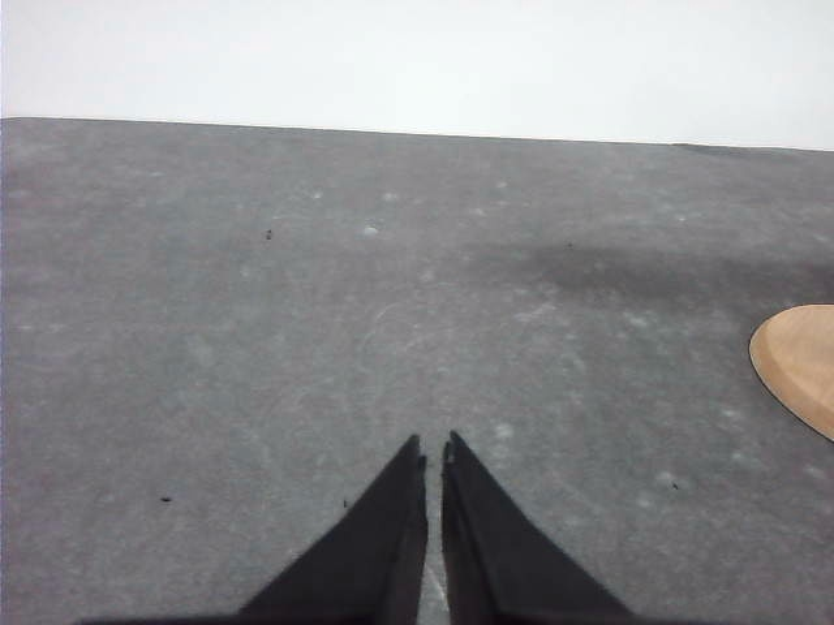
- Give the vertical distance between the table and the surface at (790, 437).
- 0.0 cm
